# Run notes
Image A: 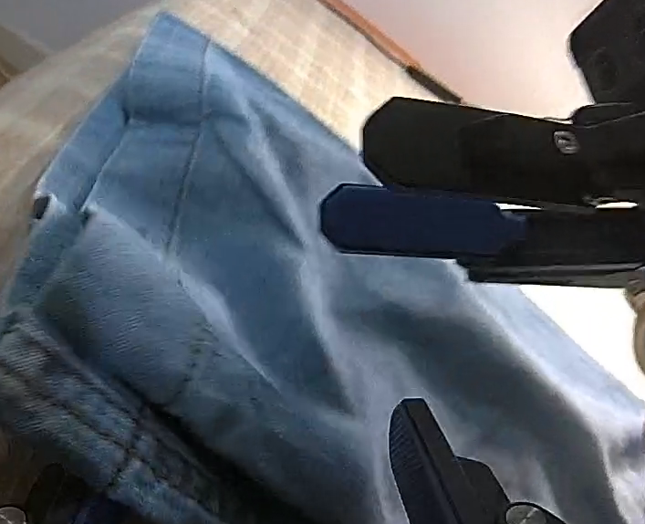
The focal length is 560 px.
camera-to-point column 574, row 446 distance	21.3 cm.
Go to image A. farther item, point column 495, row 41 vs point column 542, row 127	Point column 495, row 41.
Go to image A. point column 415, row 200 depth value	11.4 cm.
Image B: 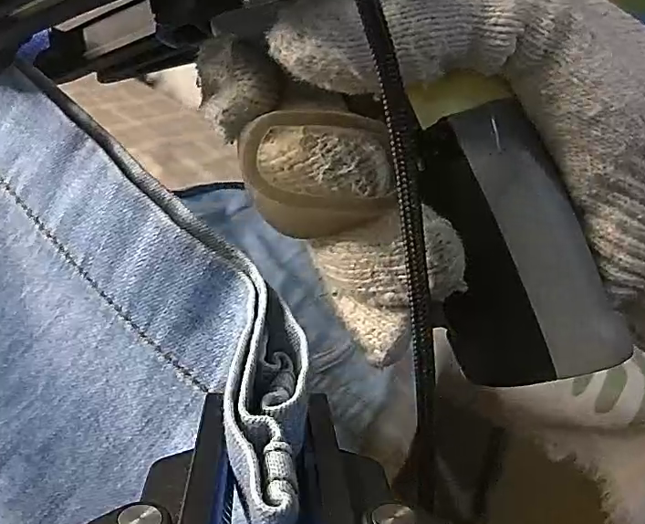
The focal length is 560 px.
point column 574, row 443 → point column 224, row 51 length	55.6 cm.
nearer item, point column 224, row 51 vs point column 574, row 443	Point column 224, row 51.
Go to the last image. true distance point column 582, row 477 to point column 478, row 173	53.6 cm.
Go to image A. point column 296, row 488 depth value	10.6 cm.
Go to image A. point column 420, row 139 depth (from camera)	11.4 cm.
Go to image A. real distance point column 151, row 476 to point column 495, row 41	58.8 cm.
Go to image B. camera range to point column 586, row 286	11.8 cm.
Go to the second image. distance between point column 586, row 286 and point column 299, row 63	7.8 cm.
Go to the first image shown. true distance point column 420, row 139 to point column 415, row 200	1.3 cm.
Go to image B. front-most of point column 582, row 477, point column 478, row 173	Point column 478, row 173.
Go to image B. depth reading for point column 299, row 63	10.7 cm.
